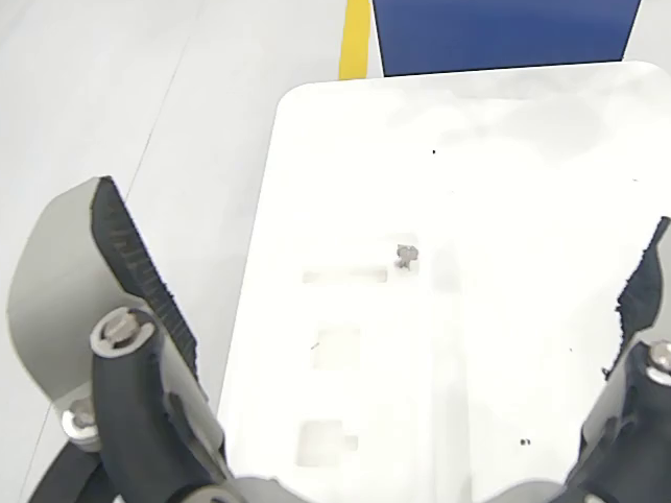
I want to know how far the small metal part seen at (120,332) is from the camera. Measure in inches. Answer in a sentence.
The depth is 3.2 inches.
